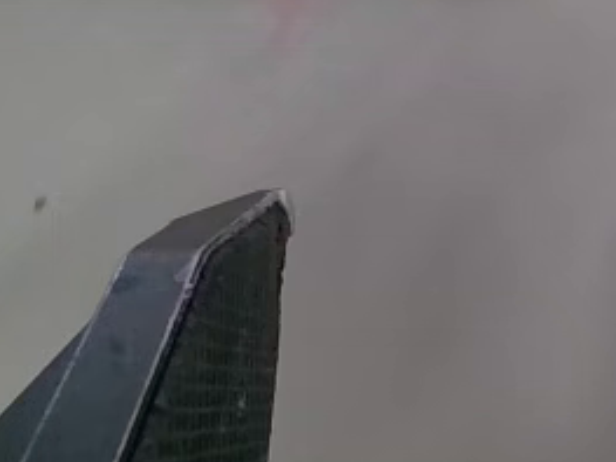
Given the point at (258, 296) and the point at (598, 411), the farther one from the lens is the point at (598, 411).
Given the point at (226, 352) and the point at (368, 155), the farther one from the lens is the point at (368, 155).
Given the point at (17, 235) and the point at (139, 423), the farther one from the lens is the point at (17, 235).
